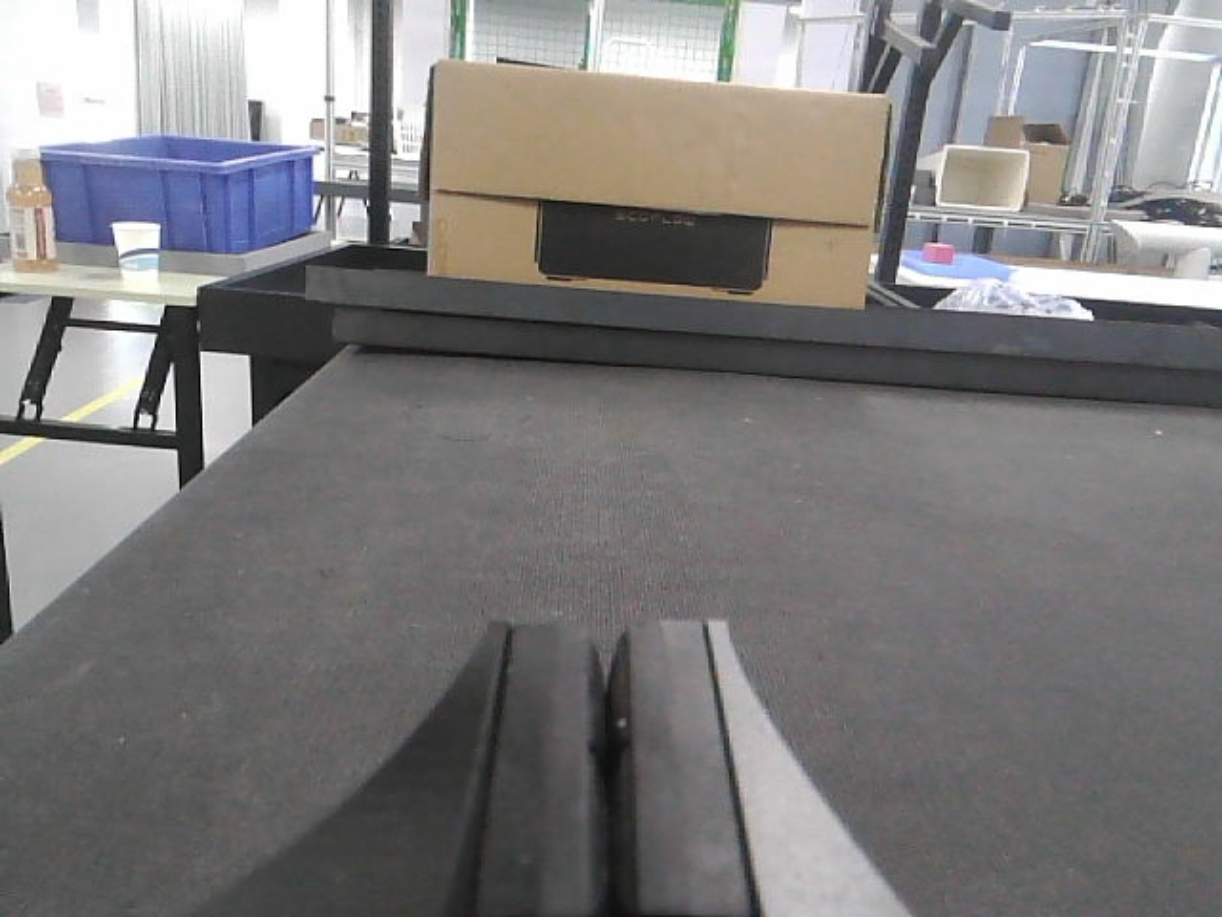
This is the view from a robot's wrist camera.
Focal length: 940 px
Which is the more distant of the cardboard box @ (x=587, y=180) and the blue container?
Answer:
The blue container.
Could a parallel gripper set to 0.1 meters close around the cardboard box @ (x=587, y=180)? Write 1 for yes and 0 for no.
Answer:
0
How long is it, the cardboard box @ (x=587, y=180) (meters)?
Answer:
0.46 meters.
